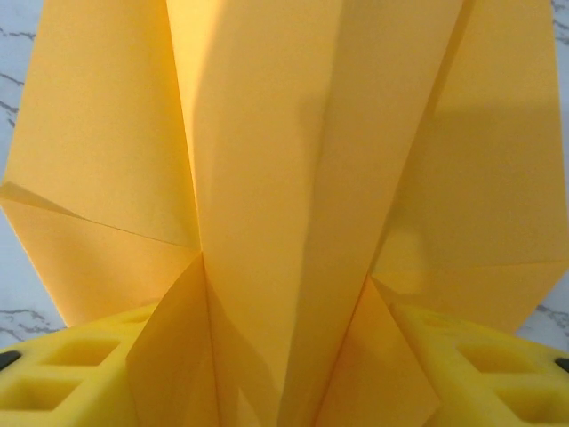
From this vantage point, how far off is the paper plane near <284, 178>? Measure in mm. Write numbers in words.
Seventy-five millimetres
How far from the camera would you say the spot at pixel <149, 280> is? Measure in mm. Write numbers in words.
Eighty-eight millimetres
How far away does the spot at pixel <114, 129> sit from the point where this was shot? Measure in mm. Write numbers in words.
Eighty-five millimetres
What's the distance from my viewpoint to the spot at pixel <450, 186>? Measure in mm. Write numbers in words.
Eighty-eight millimetres
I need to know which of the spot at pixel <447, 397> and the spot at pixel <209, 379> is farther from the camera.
The spot at pixel <209, 379>
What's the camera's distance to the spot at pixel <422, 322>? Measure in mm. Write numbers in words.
Seventy-seven millimetres
